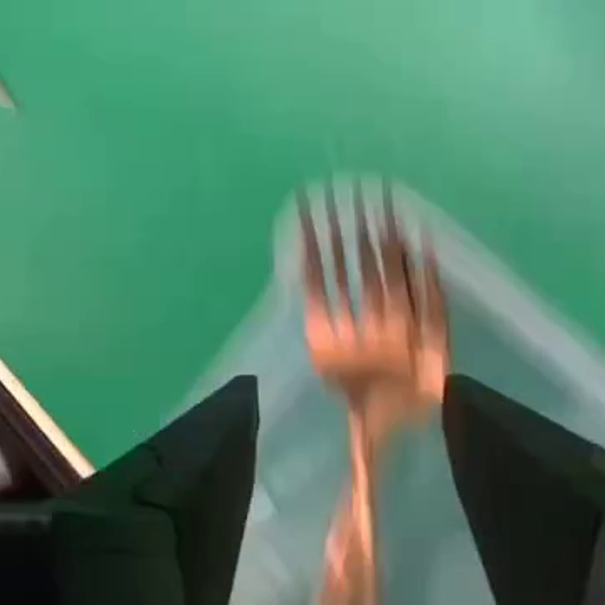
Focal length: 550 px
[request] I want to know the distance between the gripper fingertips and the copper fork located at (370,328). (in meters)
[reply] 0.052 m
